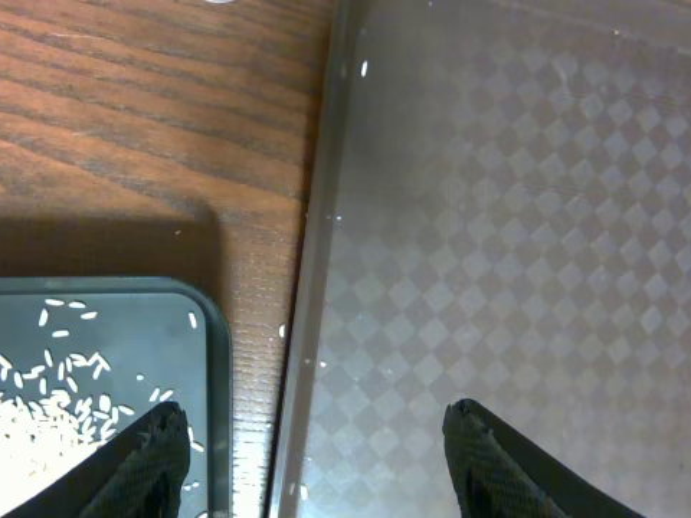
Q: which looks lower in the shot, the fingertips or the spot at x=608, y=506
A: In the shot, the spot at x=608, y=506 appears lower than the fingertips.
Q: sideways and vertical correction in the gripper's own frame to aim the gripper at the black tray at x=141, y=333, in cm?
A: Move the gripper 7.3 centimeters to the left and 4.3 centimeters down.
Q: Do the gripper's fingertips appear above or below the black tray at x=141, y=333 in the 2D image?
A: In the 2D image, the gripper's fingertips are below the black tray at x=141, y=333.
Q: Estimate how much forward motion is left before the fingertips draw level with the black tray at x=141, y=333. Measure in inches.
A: Estimated 3.7 inches.
